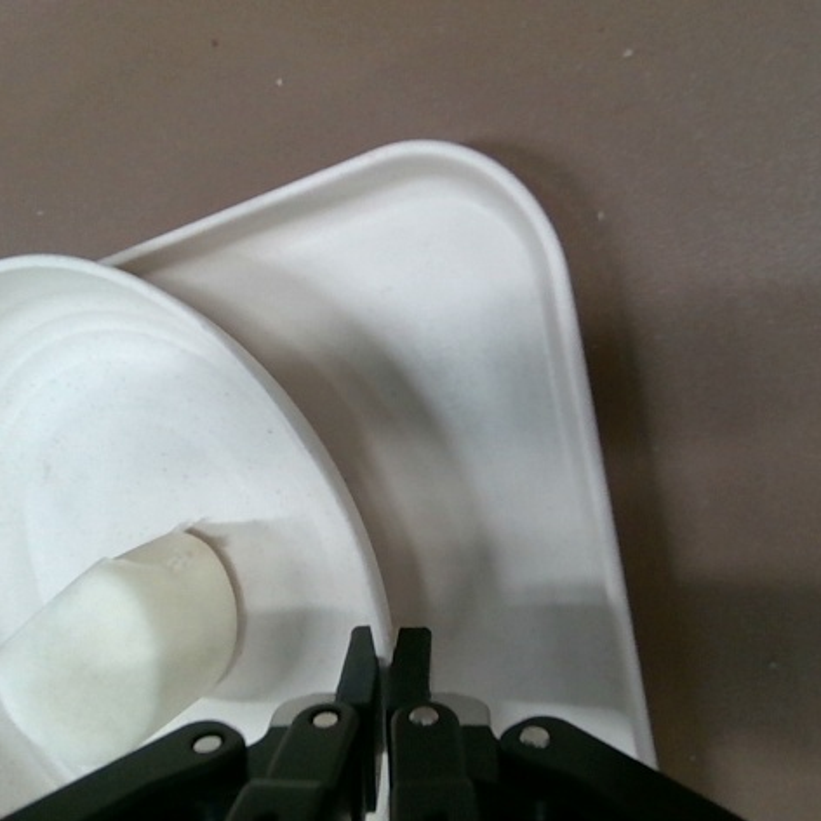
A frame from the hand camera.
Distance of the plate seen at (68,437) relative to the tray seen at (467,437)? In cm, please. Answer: 12.5 centimeters
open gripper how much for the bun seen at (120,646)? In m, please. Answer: 0.041 meters
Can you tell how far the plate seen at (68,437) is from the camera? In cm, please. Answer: 19.8 centimeters
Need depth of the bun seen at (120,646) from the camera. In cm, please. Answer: 15.9 centimeters
